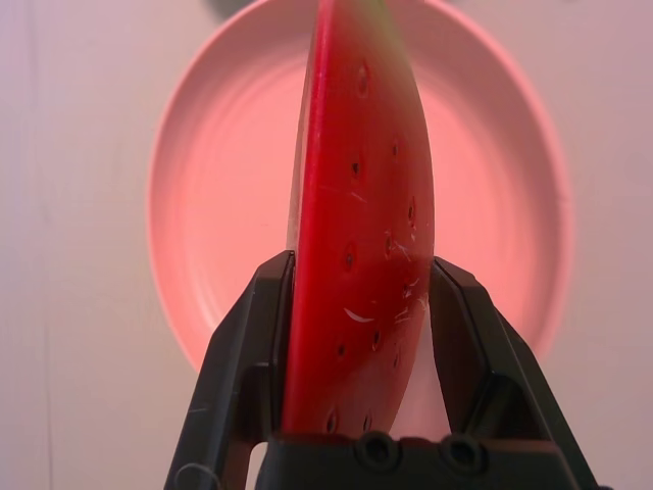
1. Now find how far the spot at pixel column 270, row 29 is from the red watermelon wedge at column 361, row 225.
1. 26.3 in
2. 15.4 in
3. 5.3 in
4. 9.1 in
3
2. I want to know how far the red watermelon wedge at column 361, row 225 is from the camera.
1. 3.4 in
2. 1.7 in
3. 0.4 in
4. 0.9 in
1
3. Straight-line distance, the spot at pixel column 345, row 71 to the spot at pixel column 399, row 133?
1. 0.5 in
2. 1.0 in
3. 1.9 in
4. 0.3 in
2
